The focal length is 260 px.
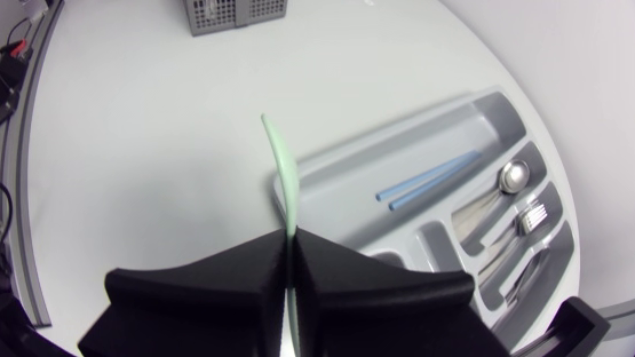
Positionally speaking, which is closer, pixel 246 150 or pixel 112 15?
pixel 246 150

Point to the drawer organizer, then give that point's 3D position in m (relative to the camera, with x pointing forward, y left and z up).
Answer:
(397,127), at (0.236, -0.077, 0.047)

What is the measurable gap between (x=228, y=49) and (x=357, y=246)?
11.06 inches

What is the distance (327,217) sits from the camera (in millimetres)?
238

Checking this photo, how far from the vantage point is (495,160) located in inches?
9.62

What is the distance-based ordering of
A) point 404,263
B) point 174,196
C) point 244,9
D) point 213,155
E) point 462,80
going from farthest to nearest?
point 462,80 > point 244,9 > point 213,155 > point 174,196 > point 404,263

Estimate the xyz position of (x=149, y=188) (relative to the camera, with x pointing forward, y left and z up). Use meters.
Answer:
(0.212, 0.160, -0.011)

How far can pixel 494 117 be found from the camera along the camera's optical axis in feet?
1.069

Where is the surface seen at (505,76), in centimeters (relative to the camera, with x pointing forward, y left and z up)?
(42.8, -41.9, 21.4)

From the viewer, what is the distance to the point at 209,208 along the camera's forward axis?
0.219m

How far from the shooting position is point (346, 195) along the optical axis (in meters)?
0.249

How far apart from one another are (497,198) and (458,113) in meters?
0.125

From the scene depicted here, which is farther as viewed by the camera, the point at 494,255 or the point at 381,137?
the point at 494,255

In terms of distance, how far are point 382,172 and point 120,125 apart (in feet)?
0.968

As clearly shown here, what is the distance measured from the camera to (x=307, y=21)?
0.344 metres

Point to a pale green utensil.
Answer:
(280, 168)

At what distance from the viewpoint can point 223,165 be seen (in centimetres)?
23.7

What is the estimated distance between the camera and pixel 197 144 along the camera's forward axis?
0.238 metres

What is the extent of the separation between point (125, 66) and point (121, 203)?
195 mm
